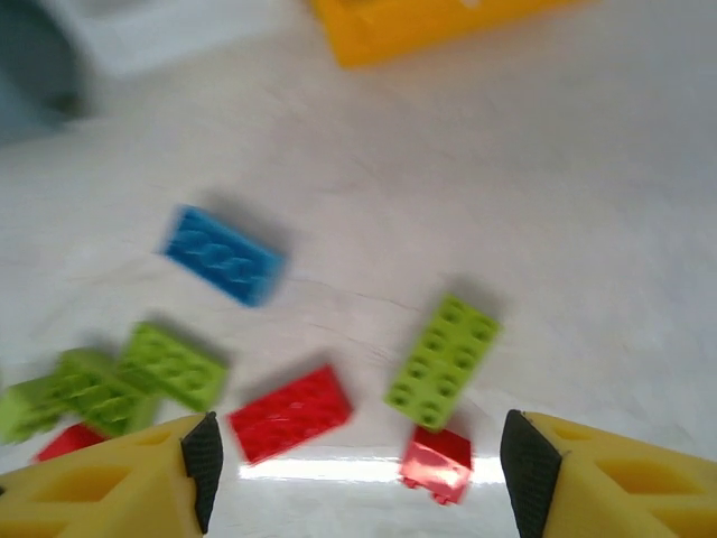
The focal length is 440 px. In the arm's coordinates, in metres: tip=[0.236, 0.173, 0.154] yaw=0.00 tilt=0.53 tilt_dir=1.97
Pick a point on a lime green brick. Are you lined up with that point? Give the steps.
Lime green brick: at (441, 360)
Spot straight below the gripper: (417, 348)
Gap right in the image: about 0.012 m
Gap up in the image: about -0.005 m
Image right, in the arm's axes = (cos(yaw), sin(yaw)) = (cos(0.00), sin(0.00)) = (1.000, 0.000)
Image up, in the arm's axes = (-sin(yaw), cos(yaw)) = (0.000, 1.000)
Move = gap right * image right + gap up * image up = 0.012 * (1.000, 0.000) + (-0.005) * (0.000, 1.000) = (0.012, -0.005) m
Goal = tip + move = (0.236, 0.173) + (0.012, -0.005) = (0.248, 0.168) m
Distance to move = sqrt(0.012^2 + (-0.005)^2) = 0.013 m
Lined up (within 0.02 m)? 0.013 < 0.02, so yes
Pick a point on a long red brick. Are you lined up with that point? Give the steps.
Long red brick: at (289, 414)
Spot straight below the gripper: (417, 348)
Gap right in the image: about -0.067 m
Gap up in the image: about -0.036 m
Image right, in the arm's axes = (cos(yaw), sin(yaw)) = (cos(0.00), sin(0.00)) = (1.000, 0.000)
Image up, in the arm's axes = (-sin(yaw), cos(yaw)) = (0.000, 1.000)
Move = gap right * image right + gap up * image up = -0.067 * (1.000, 0.000) + (-0.036) * (0.000, 1.000) = (-0.067, -0.036) m
Goal = tip + move = (0.236, 0.173) + (-0.067, -0.036) = (0.169, 0.137) m
Distance to move = sqrt((-0.067)^2 + (-0.036)^2) = 0.076 m
Lined up (within 0.02 m)? 0.076 >= 0.02, so no
